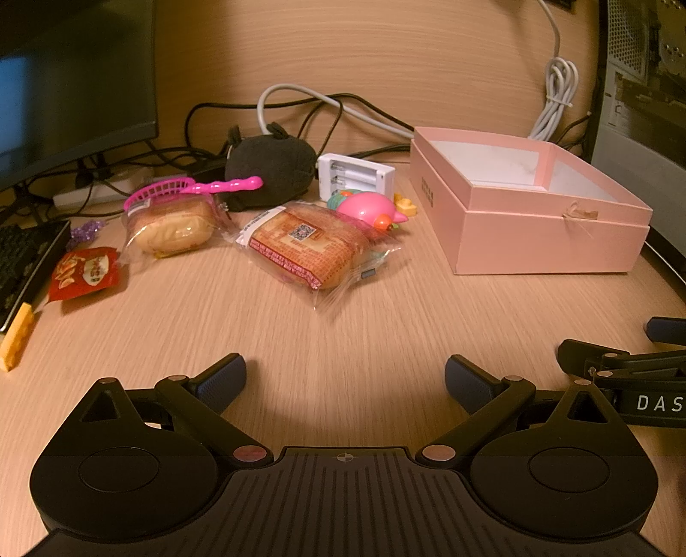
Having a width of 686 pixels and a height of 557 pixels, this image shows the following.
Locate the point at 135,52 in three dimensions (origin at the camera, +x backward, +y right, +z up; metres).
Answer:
(-0.192, -0.202, 0.222)

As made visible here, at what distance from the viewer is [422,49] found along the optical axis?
32.3cm

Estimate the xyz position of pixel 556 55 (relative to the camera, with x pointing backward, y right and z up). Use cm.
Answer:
(-28.7, 29.4, 32.3)

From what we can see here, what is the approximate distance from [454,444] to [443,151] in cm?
35.1

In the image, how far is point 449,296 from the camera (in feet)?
0.660

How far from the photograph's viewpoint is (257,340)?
171mm

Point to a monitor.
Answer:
[64,82]

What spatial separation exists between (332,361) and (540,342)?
0.415ft

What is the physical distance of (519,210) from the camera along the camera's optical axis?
187 mm

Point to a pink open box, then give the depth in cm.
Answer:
[553, 240], 19.9 cm

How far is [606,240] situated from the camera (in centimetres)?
19.7

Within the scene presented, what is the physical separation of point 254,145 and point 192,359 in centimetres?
20.4

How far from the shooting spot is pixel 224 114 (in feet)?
1.187

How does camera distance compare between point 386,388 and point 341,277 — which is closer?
point 386,388

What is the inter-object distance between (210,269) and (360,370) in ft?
0.454

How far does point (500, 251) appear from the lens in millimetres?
206

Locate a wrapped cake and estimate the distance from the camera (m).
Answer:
(309, 249), 0.188 m

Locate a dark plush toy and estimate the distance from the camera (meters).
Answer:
(270, 172), 0.279 meters

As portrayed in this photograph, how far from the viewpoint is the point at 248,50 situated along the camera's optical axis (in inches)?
12.38

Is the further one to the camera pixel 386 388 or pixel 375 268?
pixel 375 268

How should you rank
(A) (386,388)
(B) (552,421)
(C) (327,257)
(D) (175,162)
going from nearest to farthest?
(B) (552,421) → (A) (386,388) → (C) (327,257) → (D) (175,162)

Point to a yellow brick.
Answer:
[17, 336]

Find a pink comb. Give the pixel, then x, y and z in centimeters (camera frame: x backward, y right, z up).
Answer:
(193,189), at (-26.7, -14.4, 9.1)
